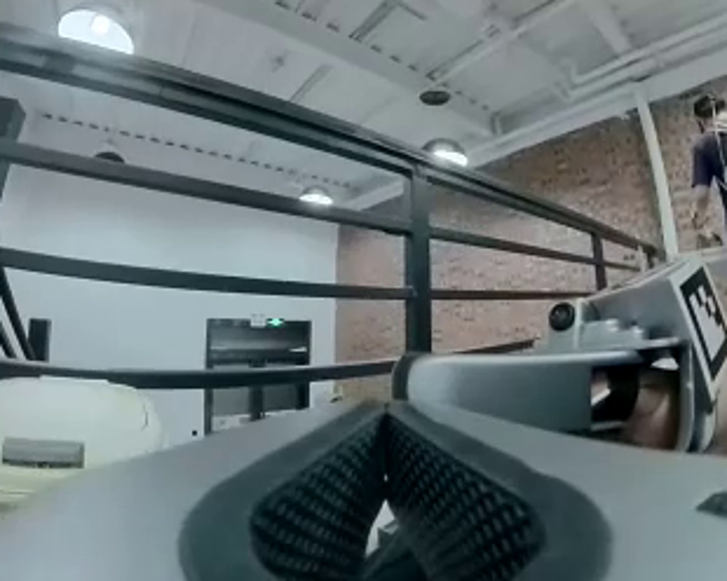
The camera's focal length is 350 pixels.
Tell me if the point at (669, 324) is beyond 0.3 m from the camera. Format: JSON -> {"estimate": false}
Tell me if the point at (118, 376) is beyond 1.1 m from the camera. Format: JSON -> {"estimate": false}
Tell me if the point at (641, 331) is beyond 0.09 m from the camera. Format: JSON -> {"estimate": true}
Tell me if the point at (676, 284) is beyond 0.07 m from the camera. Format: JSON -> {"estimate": true}
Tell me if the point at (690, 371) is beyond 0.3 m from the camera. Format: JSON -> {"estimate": false}
